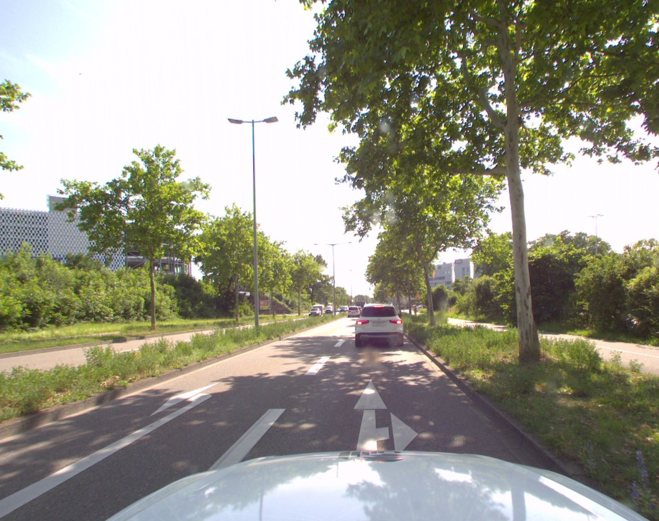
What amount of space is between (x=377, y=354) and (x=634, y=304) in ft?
35.8

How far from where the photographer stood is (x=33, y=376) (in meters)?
6.95

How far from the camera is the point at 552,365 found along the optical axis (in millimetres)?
7716

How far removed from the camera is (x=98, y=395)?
6381 mm

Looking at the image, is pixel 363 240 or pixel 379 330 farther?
pixel 363 240

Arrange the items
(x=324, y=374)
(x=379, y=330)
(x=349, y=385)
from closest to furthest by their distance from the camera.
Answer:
(x=349, y=385) → (x=324, y=374) → (x=379, y=330)

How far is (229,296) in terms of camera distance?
2553 inches

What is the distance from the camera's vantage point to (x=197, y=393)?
690cm

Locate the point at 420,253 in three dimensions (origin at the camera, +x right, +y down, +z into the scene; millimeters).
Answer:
(5924, -417, 24296)

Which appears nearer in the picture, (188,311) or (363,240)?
(363,240)

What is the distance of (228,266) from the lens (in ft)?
121

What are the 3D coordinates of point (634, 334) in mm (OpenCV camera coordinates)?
(12180, 2861, 13870)

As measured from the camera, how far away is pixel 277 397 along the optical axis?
6.59 meters

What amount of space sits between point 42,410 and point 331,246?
47743 mm

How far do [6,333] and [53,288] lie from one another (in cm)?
1441

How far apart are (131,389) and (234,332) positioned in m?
9.59

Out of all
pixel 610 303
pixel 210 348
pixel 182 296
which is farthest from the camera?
pixel 182 296

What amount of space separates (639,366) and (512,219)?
417 cm

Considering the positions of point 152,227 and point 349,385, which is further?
point 152,227

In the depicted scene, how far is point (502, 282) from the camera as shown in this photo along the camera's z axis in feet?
85.0

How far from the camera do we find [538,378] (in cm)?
642

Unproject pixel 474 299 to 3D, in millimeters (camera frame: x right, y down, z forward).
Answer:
(13531, 3558, 34148)

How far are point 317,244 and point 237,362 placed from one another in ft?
139
